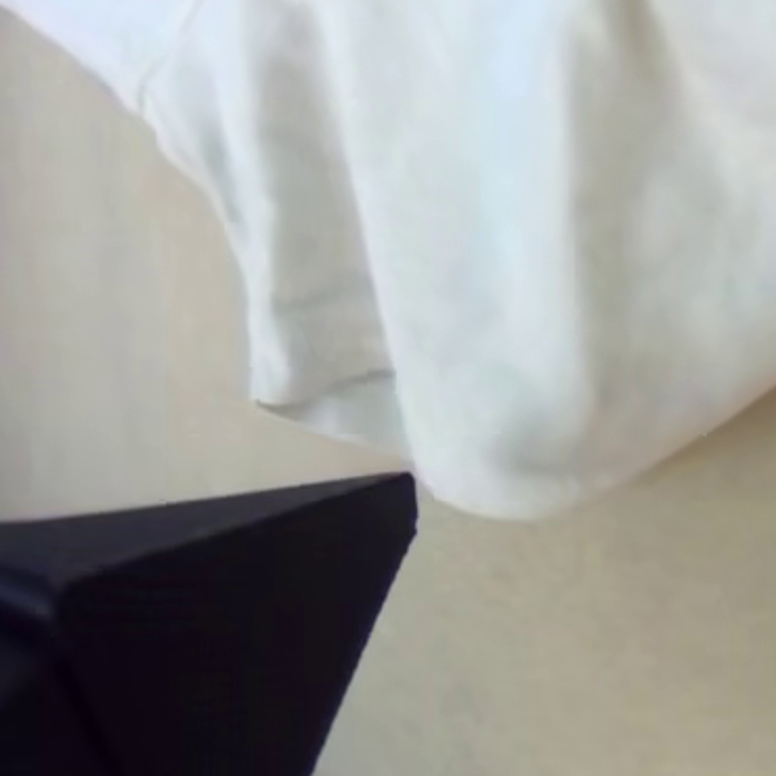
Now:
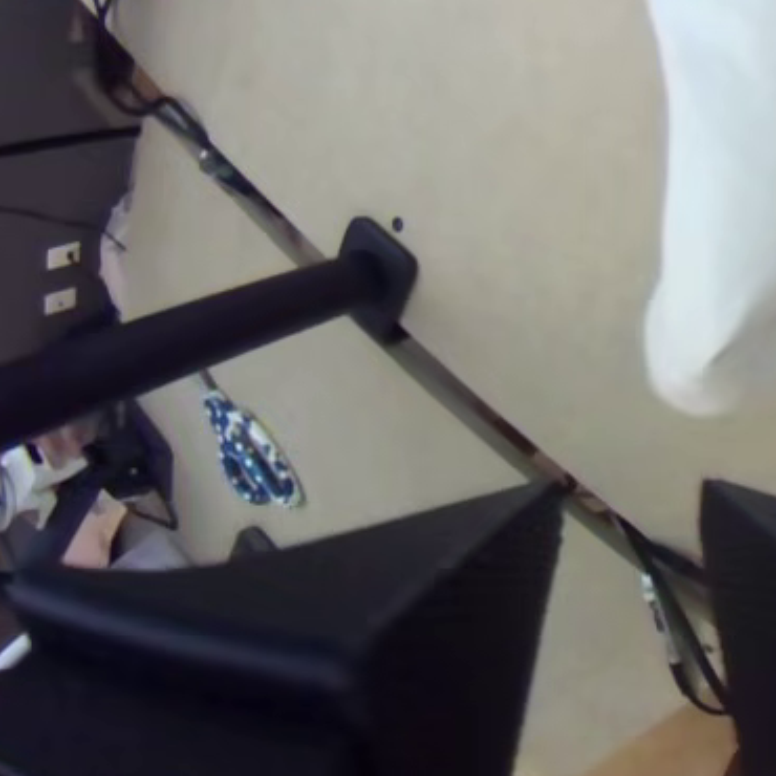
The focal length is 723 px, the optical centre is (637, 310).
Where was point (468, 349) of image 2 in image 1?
out of view
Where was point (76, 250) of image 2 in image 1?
hidden
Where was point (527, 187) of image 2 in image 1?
hidden
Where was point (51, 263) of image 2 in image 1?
hidden
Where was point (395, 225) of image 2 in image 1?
hidden
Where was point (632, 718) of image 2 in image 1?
out of view
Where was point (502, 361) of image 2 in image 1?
out of view
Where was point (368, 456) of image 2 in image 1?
out of view
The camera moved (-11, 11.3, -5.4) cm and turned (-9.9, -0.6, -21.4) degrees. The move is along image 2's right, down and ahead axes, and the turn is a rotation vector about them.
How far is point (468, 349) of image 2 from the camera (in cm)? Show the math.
Match in image 1: out of view, so can't triangulate
Estimated depth ≈ 32.9 cm
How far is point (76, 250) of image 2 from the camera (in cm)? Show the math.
Match in image 1: hidden, so can't triangulate
Estimated depth ≈ 165.6 cm
